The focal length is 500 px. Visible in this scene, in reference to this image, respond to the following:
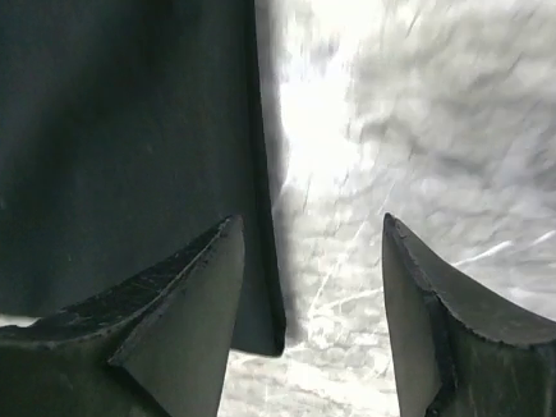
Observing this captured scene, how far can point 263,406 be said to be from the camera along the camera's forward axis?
269 millimetres

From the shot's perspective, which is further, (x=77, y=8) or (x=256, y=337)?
(x=256, y=337)

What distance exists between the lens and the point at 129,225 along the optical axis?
23.5cm

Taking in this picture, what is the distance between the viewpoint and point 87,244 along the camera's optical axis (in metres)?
0.252

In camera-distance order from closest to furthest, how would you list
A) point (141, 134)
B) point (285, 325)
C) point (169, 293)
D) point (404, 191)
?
point (169, 293), point (404, 191), point (141, 134), point (285, 325)

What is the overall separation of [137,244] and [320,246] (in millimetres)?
87

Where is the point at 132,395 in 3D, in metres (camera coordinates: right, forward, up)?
(-0.020, 0.073, -0.025)

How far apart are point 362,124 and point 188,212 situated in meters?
0.086

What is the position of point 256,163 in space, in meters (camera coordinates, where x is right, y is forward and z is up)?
(-0.008, 0.197, 0.018)

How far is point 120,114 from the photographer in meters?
0.207

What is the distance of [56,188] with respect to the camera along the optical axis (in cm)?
24.1

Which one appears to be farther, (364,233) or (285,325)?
(285,325)

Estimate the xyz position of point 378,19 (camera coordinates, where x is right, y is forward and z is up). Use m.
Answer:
(0.033, 0.159, 0.062)

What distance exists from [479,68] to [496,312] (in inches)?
4.07

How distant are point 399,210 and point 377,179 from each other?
1.5cm

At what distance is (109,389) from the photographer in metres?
0.065

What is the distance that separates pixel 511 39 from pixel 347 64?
0.179 feet

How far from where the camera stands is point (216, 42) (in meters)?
0.178

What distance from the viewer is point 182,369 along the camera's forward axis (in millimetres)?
94

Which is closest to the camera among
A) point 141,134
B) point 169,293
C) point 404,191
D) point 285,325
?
point 169,293

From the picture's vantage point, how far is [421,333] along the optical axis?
0.269ft

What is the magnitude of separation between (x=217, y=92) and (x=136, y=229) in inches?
3.23

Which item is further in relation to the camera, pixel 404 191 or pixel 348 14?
pixel 404 191
